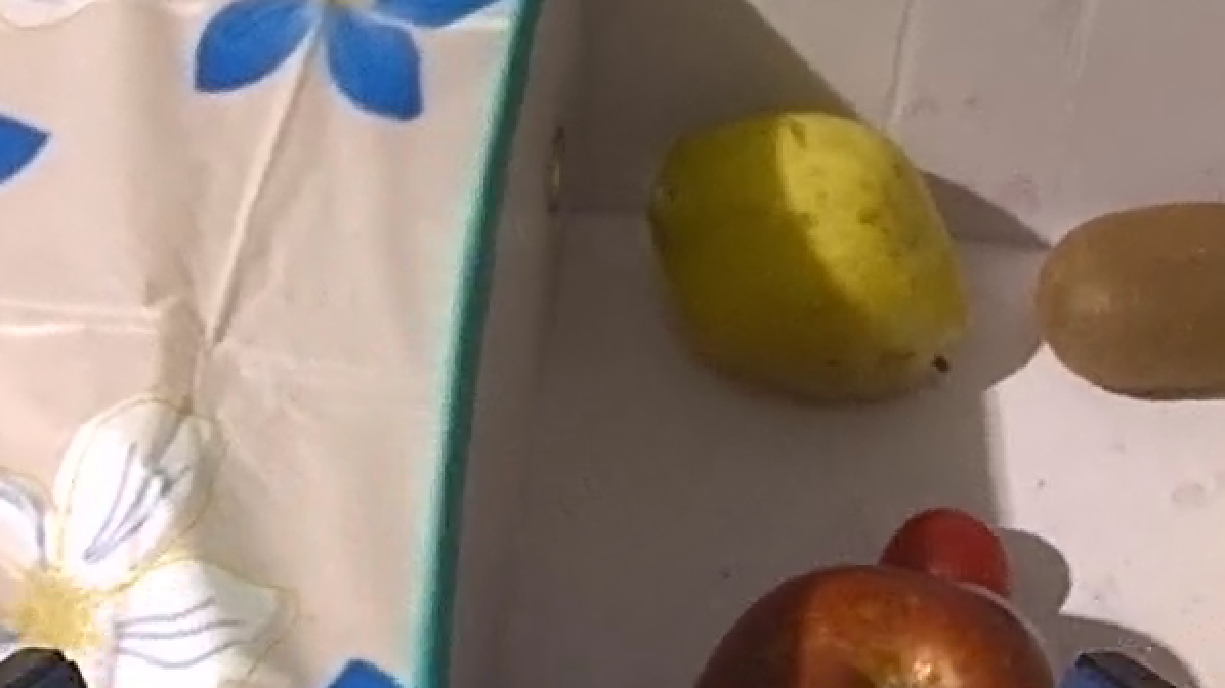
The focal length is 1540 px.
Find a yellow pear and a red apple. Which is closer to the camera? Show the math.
Yellow pear: at (806, 250), depth ≈ 31.4 cm
Red apple: at (863, 676), depth ≈ 23.9 cm
Depths: 23.9 < 31.4
Closer: red apple
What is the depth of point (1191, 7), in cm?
32.4
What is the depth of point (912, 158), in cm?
36.5
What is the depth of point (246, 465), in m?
0.333
